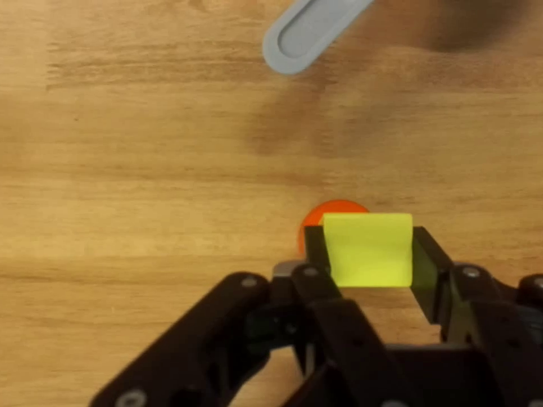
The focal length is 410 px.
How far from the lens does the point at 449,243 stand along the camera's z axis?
7.68 inches

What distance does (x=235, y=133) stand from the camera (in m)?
0.197

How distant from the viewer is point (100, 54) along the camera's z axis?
0.198m

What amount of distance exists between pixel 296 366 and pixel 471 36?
17.8cm

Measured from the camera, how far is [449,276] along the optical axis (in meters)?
0.128

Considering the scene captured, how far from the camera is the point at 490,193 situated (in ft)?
0.639

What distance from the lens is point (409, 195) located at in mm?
196

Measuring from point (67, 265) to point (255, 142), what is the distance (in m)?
0.105

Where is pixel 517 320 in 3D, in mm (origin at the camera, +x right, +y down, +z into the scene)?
(58, 27, 95)

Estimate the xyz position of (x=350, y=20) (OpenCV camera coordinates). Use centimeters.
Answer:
(2.7, -6.2, 14.0)

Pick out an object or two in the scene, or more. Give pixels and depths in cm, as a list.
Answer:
- yellow block [368,250]: 15.6 cm

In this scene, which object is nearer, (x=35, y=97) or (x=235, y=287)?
(x=235, y=287)

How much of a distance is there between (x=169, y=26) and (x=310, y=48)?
0.290 ft

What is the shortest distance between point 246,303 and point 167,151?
10.9cm

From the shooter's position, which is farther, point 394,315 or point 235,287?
point 394,315

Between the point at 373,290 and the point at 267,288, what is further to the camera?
the point at 373,290

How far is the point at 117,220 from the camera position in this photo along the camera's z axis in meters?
0.198

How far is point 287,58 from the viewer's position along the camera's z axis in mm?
142
